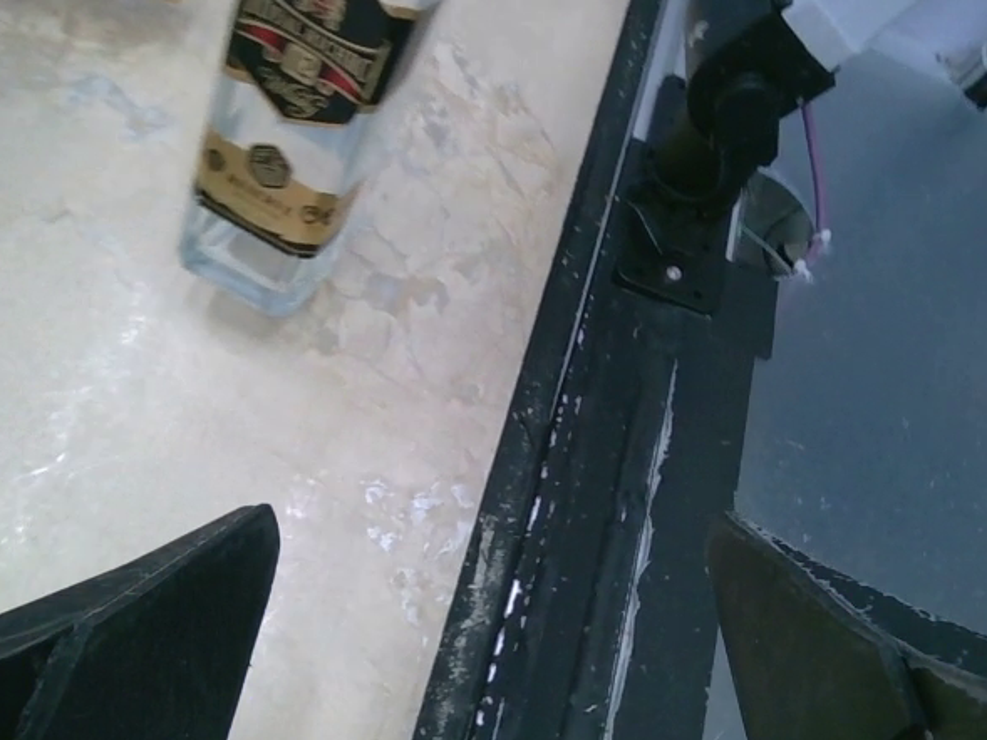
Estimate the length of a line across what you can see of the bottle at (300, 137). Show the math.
Physical size: about 6.2 cm
Edge pixels: (212, 103), (359, 160)
Apparent size = sqrt((359 - 212)^2 + (160 - 103)^2) = 158 px
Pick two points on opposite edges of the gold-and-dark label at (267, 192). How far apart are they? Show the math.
Physical size: about 6.3 cm
Edge pixels: (200, 156), (337, 230)
Apparent size = sqrt((337 - 200)^2 + (230 - 156)^2) = 156 px
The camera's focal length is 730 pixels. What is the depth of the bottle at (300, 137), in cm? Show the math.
Depth = focal length * physical size / apparent size = 730 * 6.2 / 158 = 28.6 cm
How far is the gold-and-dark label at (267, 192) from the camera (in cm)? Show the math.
Depth = focal length * physical size / apparent size = 730 * 6.3 / 156 = 29.5 cm
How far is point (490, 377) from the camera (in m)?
0.407
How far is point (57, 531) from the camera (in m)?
0.315
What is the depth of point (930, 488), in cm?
45.5
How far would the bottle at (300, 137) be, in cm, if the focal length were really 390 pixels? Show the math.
Depth = focal length * physical size / apparent size = 390 * 6.2 / 158 = 15.3 cm
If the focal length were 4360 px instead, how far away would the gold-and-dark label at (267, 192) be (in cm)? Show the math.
Depth = focal length * physical size / apparent size = 4360 * 6.3 / 156 = 176.1 cm
